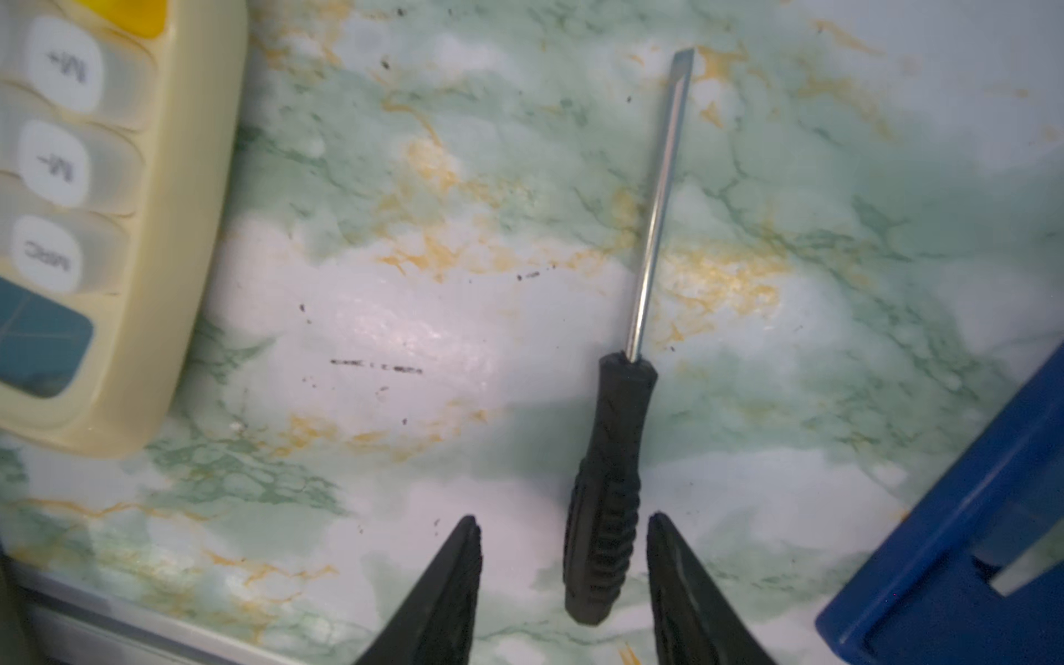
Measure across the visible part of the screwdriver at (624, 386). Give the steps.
Physical size ≈ 15.0 cm
Edge pixels: (585, 624), (680, 51)
Size in pixels = √((680 - 585)² + (624 - 51)²) = 581 px
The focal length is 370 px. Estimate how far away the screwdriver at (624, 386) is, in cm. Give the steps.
Distance from the camera = focal length · physical size / size in pixels = 370 · 15.0 / 581 = 9.6 cm
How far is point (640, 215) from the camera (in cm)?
9.8
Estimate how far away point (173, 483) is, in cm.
12.3
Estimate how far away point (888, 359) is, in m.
0.105
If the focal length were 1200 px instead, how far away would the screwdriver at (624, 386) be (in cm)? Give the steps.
Distance from the camera = focal length · physical size / size in pixels = 1200 · 15.0 / 581 = 31.0 cm
